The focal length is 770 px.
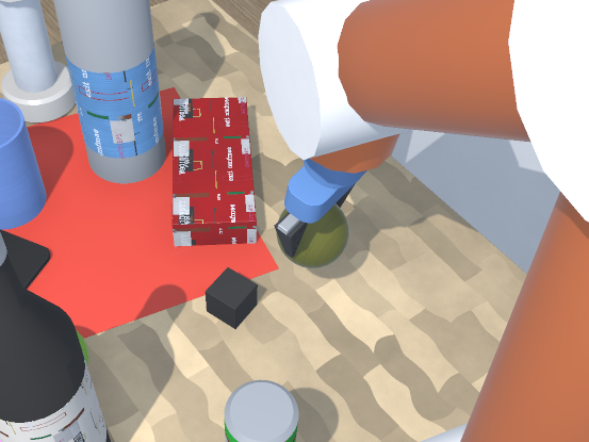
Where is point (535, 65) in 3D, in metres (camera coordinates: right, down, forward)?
(0.080, -0.051, 0.258)

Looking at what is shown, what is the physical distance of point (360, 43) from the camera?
0.437m

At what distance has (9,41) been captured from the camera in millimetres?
841

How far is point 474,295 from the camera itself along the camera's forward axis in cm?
78.2

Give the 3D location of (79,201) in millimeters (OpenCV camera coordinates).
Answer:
(-234, -21, 835)

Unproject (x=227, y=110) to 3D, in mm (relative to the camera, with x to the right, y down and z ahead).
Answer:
(-77, -127, 887)

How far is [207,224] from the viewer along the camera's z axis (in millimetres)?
779

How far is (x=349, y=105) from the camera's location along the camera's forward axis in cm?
48.1

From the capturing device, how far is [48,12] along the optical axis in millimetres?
2047

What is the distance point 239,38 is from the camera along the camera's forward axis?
3.394 feet

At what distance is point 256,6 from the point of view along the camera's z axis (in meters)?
2.107

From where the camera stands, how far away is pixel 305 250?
2.231 feet
